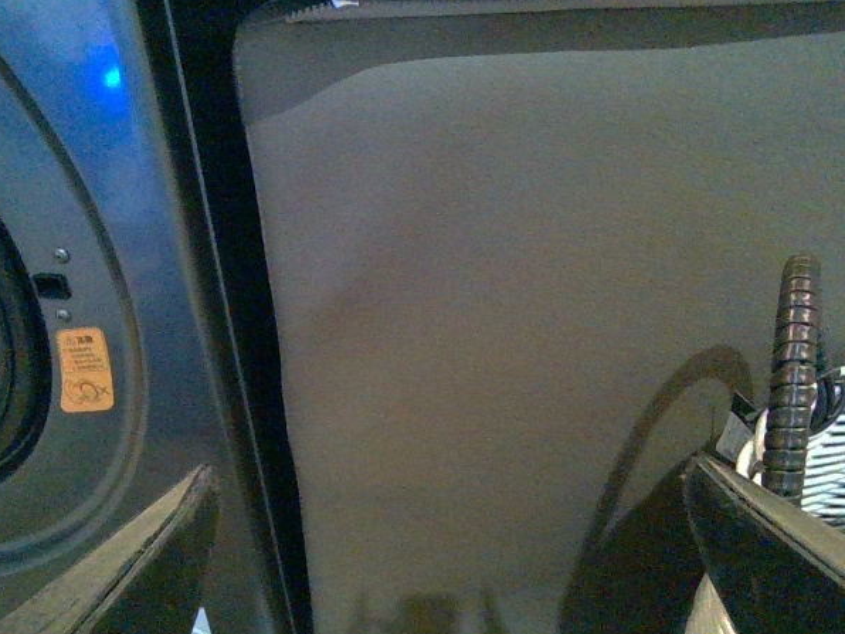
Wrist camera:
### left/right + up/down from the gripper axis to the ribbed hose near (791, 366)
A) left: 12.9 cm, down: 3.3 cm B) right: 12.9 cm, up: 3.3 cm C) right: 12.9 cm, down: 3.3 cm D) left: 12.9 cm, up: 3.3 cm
C) right: 12.9 cm, down: 3.3 cm

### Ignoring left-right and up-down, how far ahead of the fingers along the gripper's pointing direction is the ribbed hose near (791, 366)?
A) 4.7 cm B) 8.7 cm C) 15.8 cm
B) 8.7 cm

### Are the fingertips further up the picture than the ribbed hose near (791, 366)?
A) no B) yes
A) no

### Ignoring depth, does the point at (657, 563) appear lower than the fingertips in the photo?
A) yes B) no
A) yes

